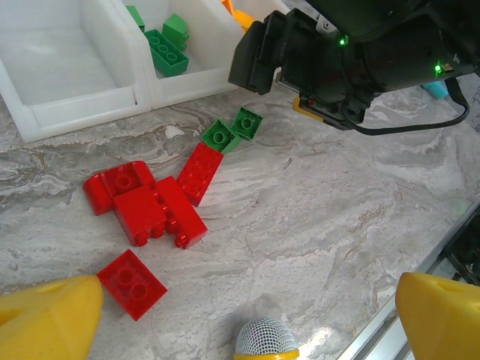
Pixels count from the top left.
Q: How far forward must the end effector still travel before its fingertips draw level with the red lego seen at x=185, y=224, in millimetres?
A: 149 mm
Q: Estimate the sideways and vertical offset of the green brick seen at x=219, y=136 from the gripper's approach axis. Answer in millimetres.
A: left by 32 mm, down by 29 mm
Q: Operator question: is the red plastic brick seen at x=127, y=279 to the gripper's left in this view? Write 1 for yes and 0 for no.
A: 1
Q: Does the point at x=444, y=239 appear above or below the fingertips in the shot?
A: above
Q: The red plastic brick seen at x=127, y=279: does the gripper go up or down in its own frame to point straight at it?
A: down
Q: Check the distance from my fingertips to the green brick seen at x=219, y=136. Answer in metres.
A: 0.26 m
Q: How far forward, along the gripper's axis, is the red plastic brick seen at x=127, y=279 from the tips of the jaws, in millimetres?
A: 107 mm
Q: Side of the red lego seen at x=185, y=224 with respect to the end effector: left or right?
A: left
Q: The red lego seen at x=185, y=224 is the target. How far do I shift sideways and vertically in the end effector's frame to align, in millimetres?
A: left by 54 mm, down by 76 mm
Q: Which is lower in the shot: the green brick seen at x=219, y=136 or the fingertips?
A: the fingertips
